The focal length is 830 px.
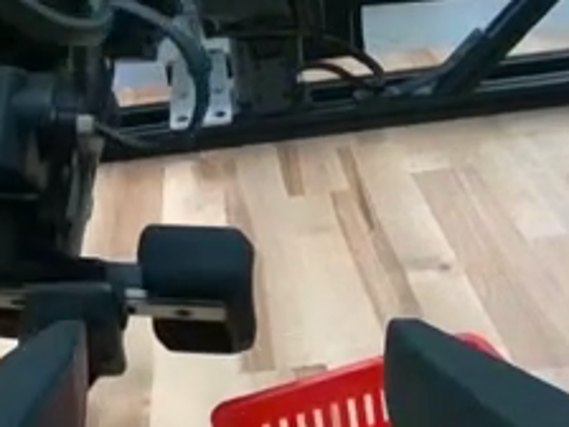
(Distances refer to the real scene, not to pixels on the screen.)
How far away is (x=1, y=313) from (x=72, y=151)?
67 mm

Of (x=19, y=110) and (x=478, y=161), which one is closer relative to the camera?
(x=19, y=110)

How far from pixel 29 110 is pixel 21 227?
4.9 cm

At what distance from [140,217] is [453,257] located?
210mm

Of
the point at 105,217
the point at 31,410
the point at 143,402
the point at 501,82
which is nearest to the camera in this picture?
the point at 31,410

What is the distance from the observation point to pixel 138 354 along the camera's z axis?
428 mm

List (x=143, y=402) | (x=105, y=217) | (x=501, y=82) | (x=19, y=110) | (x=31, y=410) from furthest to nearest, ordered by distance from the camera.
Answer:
(x=501, y=82), (x=105, y=217), (x=143, y=402), (x=19, y=110), (x=31, y=410)

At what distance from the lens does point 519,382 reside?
8.8 cm

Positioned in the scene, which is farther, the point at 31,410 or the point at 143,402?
the point at 143,402

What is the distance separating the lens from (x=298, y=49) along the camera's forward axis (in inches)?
25.27

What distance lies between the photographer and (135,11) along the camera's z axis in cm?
33.6

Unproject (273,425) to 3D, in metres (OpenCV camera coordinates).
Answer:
(-0.005, 0.078, 0.306)

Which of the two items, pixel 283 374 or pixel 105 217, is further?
pixel 105 217

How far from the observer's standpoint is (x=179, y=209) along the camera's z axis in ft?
1.860

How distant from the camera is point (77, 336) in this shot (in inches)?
3.81

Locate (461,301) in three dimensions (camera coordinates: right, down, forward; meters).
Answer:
(0.091, 0.046, 0.453)

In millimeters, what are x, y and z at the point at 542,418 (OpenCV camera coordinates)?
(23, 19, 80)

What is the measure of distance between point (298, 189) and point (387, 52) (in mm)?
261

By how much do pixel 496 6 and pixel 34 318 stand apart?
0.773 m

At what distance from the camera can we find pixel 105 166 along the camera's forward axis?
25.31 inches

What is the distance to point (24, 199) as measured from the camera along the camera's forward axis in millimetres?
263

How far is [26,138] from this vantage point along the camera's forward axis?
24.3 centimetres

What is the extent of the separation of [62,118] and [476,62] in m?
0.455
